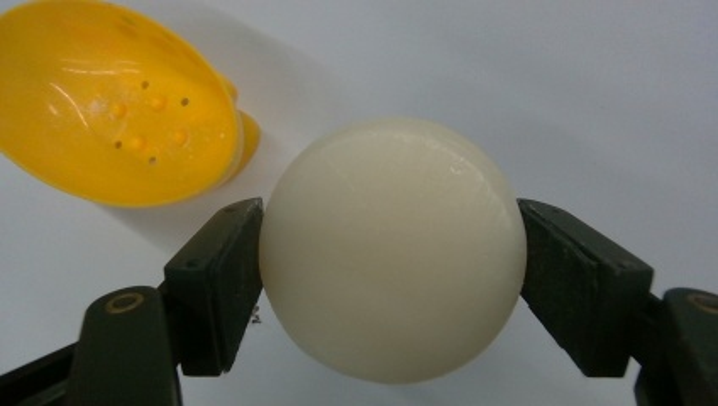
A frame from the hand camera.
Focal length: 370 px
Tell me if the white ball at <392, 242> is wider than 0.04 meters. yes
Can you measure the yellow bowl at <126, 129> to the white ball at <392, 242> in m? Tell me briefly. It's about 0.158 meters.
the depth at the yellow bowl at <126, 129> in m? Tell me briefly. The camera is 0.176 meters from the yellow bowl at <126, 129>.
